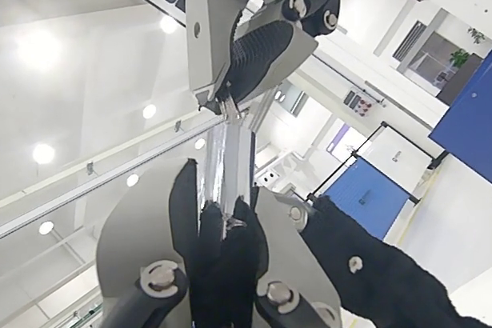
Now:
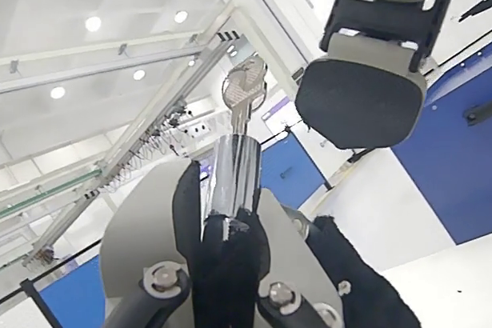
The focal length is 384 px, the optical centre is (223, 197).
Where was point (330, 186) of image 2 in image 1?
[416, 199]
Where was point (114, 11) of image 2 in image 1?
[165, 95]
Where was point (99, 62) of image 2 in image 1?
[161, 142]
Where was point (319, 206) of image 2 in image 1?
[411, 222]
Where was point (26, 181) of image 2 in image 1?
hidden
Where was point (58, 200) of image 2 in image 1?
hidden
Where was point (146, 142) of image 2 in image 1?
hidden
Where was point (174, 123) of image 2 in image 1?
hidden
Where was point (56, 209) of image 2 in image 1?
hidden
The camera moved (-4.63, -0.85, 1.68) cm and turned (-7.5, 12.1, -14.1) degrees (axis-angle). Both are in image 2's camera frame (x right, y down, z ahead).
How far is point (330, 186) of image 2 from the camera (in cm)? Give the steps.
Same point in image 1: (416, 199)
Lens distortion: small
Without the rotation = (416, 199) rotated by (7.5, -12.1, 14.1) degrees = (324, 185)
Disparity in x = 324 - 330 = -6 px, too small to triangulate
Depth by eye ≈ 582.3 cm
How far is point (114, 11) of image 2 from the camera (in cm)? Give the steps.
Same point in image 1: (165, 95)
Lens distortion: small
Without the rotation = (165, 95) rotated by (7.5, -12.1, 14.1) degrees = (110, 9)
Disparity in x = 110 - 114 = -4 px, too small to triangulate
Depth by eye ≈ 511.1 cm
